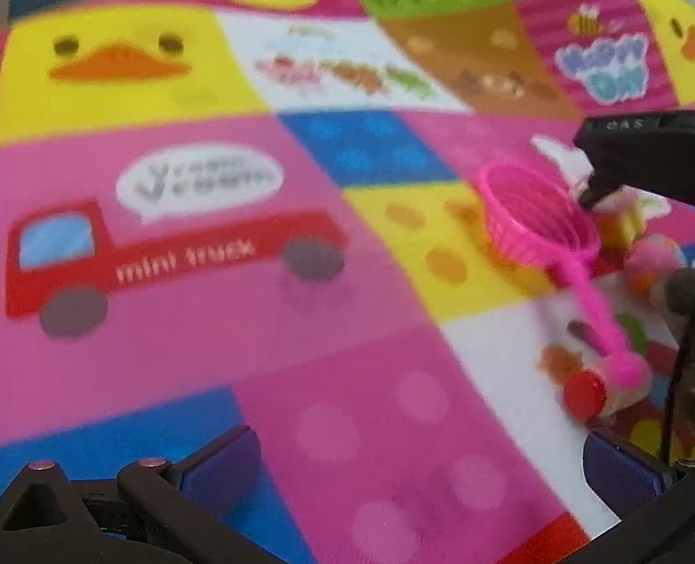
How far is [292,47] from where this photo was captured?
427 mm

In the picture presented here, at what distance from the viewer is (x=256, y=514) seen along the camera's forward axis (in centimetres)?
14.9

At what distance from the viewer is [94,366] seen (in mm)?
166

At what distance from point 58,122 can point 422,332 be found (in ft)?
0.832

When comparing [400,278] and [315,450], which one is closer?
[315,450]

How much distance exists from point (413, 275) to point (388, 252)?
0.018 metres

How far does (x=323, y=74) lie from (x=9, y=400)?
13.61 inches

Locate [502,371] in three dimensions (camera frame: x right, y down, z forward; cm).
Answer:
(6.9, 4.0, 21.9)

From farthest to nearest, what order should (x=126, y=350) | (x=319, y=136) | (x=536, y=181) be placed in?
(x=319, y=136) → (x=536, y=181) → (x=126, y=350)

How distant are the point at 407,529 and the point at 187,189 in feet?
0.628

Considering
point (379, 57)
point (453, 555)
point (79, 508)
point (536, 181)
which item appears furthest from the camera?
point (379, 57)

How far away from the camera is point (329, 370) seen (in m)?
0.195

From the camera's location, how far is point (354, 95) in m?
0.388

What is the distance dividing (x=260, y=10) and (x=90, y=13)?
7.09 inches

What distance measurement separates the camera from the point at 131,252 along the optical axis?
210 mm

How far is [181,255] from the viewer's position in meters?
0.215

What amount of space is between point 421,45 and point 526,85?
130 mm

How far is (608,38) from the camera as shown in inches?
21.97

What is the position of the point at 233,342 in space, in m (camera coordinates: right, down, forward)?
(-0.044, 0.023, 0.191)

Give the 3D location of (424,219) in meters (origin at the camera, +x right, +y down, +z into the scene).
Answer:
(0.043, -0.035, 0.279)

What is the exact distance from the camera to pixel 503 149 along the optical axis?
0.388 meters

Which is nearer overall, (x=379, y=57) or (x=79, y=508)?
(x=79, y=508)
